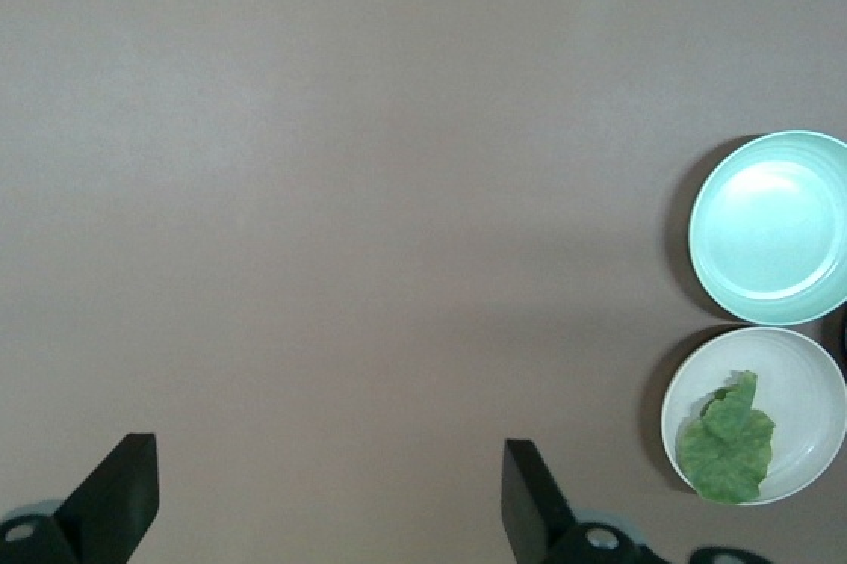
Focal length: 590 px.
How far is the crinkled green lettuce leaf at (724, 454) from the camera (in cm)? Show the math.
Physical size ≈ 12.4 cm
Edge pixels: (722, 501), (728, 387)
Size in the image = sqrt((728 - 722)^2 + (501 - 387)^2) = 114 px
Distance from the camera = focal length * physical size / size in the image = 590 * 12.4 / 114 = 64.2 cm
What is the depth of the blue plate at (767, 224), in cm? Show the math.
Physical size ≈ 19.4 cm
Edge pixels: (767, 135), (767, 324)
Size in the image = 324 - 135 = 189 px
Distance from the camera = focal length * physical size / size in the image = 590 * 19.4 / 189 = 60.6 cm
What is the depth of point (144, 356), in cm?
62.5
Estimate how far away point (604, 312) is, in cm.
62.1
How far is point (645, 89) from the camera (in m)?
0.592
